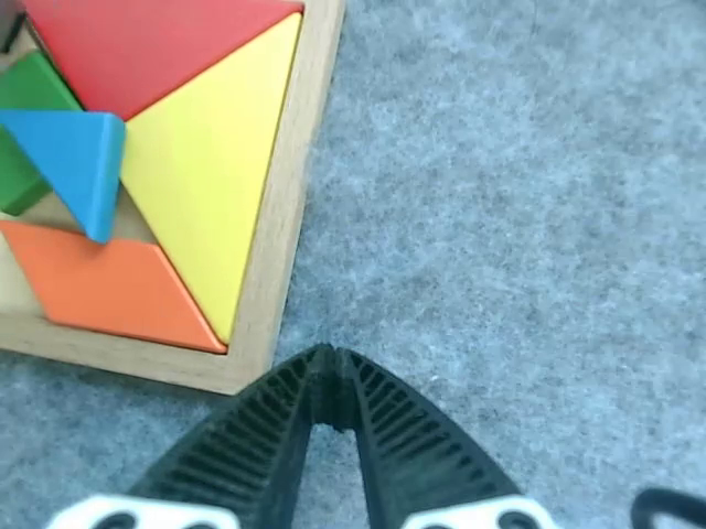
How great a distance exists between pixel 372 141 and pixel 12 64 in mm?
106

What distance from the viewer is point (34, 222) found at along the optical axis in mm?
141

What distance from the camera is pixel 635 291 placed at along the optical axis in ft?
0.44

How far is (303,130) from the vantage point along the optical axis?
136 mm

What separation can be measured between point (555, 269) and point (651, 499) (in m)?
0.06

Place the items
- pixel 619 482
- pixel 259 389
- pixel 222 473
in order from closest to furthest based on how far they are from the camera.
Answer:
pixel 222 473, pixel 259 389, pixel 619 482

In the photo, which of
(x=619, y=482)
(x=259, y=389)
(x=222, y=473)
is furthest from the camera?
(x=619, y=482)

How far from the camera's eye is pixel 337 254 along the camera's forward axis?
139 millimetres

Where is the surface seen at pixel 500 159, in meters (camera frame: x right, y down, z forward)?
(0.038, -0.030, 0.141)

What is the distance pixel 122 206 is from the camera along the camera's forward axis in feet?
0.47

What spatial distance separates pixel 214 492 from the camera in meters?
0.07

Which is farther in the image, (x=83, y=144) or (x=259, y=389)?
(x=83, y=144)

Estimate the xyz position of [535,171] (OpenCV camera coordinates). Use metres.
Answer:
(0.048, -0.026, 0.140)

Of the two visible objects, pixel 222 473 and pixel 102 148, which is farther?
pixel 102 148

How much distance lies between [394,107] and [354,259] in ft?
0.15

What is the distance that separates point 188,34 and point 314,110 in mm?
43

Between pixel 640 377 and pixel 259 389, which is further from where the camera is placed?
pixel 640 377

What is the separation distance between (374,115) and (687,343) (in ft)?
0.35

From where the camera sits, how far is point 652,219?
13.6 cm

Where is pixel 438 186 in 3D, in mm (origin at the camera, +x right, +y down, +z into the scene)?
(21, -22, 140)

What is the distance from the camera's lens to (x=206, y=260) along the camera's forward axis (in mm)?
131

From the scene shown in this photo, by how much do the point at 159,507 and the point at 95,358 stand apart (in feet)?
0.25

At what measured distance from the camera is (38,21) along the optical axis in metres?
0.14
